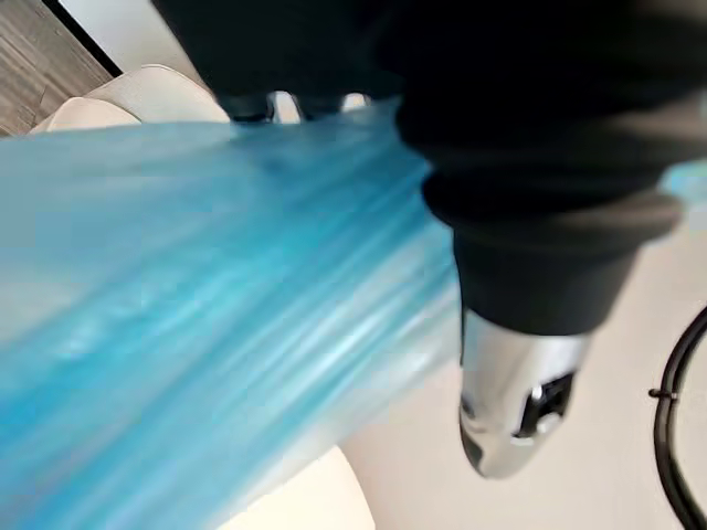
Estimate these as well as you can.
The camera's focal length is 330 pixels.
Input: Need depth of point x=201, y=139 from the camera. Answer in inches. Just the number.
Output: 4.6
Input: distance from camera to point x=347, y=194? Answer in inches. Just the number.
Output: 3.8
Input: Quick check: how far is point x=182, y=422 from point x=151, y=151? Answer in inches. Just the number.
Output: 3.6
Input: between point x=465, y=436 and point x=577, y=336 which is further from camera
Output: point x=465, y=436
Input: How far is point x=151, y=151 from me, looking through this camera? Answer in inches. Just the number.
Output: 4.7
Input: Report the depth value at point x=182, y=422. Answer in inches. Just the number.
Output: 3.4
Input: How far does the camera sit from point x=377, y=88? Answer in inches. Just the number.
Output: 2.3
